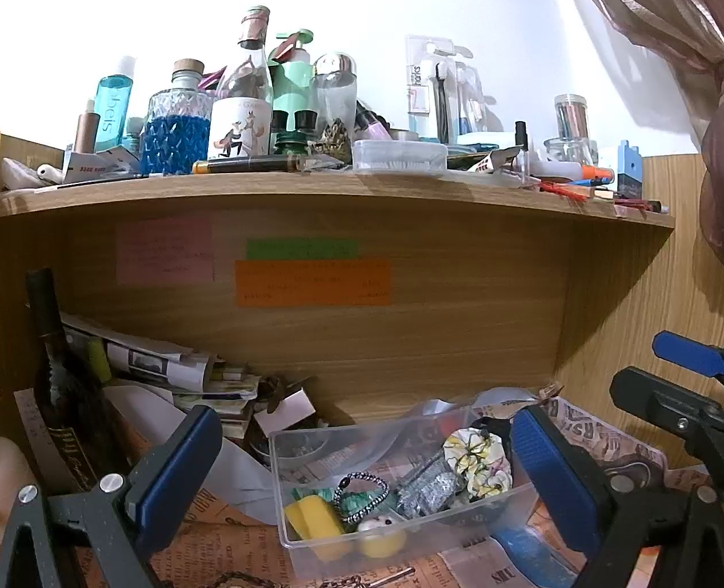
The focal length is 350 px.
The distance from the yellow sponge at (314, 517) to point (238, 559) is 9.8 cm.
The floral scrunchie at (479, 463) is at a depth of 31.1 cm.
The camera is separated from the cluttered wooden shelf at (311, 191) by 22.7 cm.
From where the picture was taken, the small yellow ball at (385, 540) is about 23.8 cm away.
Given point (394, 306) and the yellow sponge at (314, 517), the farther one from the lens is point (394, 306).
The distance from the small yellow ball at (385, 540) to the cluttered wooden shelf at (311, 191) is 27.7 cm.
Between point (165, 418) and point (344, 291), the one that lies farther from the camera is point (344, 291).
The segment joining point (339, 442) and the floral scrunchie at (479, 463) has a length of 16.8 cm.
